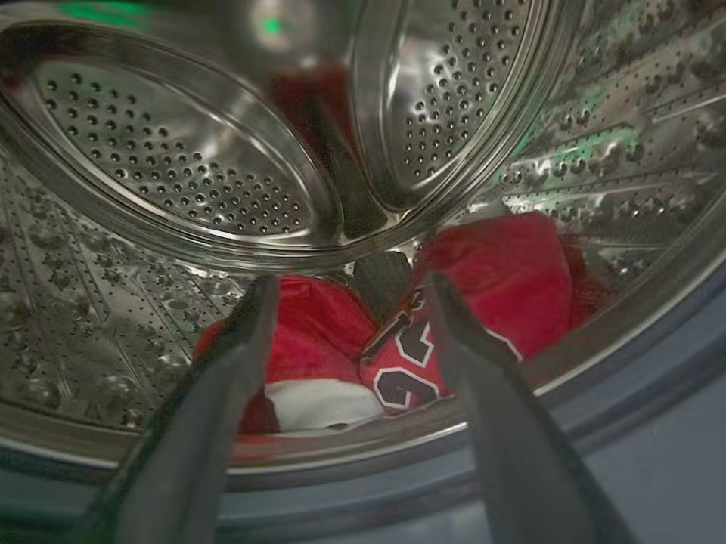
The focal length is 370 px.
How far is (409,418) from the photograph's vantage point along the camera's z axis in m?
0.21

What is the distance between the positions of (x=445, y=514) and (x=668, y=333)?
125mm

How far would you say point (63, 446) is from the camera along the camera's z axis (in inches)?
5.95

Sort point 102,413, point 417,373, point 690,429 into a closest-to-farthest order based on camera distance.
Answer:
point 690,429 < point 102,413 < point 417,373

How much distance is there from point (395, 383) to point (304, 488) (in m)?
0.09

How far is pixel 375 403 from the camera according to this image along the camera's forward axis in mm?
240

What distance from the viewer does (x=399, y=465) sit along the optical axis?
0.631ft

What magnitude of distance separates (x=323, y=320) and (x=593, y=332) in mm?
168

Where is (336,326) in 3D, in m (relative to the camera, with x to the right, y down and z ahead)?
(-0.020, 0.040, 0.274)

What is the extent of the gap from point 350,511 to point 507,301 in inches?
6.61

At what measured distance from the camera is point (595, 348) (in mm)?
178

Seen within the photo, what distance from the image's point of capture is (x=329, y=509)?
0.587 feet

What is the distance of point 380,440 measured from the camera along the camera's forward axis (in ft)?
0.67

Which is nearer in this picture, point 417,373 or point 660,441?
point 660,441

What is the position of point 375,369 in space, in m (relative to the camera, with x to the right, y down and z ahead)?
(0.009, 0.067, 0.255)

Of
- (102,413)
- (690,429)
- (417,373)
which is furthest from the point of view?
(417,373)

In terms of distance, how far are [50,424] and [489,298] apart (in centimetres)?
25.7

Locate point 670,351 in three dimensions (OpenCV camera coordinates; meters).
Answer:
(0.126, 0.033, 0.151)

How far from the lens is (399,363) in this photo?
0.25m

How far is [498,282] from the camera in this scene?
0.900ft

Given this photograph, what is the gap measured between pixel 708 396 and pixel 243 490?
20.2 cm

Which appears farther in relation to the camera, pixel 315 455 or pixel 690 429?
pixel 315 455

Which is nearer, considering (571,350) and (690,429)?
(690,429)
